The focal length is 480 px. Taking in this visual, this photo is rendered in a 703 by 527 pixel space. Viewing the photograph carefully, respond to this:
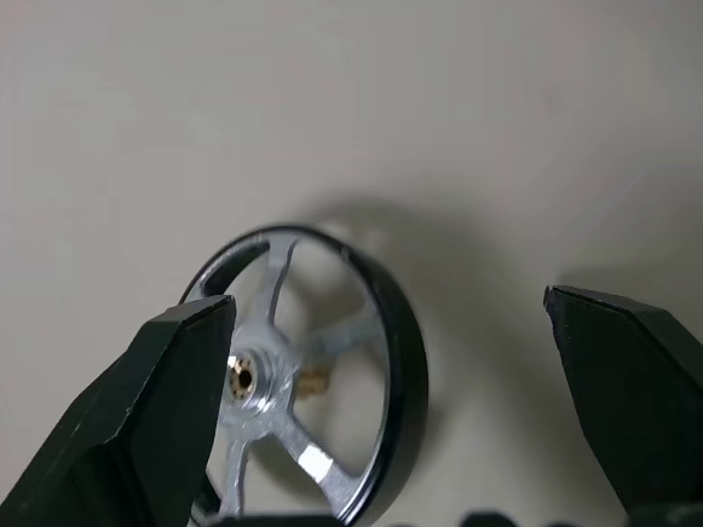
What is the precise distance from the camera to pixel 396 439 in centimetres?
10.1

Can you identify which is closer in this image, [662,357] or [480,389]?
[662,357]

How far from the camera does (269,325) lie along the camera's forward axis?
12.4 centimetres

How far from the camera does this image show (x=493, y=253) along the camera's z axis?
0.12 m

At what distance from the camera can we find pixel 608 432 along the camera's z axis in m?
0.08

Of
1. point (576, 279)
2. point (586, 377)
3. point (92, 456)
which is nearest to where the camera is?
point (92, 456)

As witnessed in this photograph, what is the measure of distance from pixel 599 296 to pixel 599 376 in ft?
0.05

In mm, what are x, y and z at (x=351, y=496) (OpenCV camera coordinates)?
(0, 48, 98)

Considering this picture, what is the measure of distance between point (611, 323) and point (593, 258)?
3.1 centimetres

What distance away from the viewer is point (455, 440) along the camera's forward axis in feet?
0.37

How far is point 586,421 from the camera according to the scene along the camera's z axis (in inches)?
3.47

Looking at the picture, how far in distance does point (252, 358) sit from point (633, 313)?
0.09m

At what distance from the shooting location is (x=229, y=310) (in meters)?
0.10

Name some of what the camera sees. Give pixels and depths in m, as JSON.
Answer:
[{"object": "rotor", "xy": [304, 376], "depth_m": 0.129}]

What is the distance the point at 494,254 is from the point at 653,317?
4.7cm

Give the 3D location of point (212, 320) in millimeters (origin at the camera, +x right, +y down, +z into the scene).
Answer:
(-26, 11, 88)

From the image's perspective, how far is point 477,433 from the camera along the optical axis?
0.11 meters

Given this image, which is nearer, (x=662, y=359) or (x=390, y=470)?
(x=662, y=359)
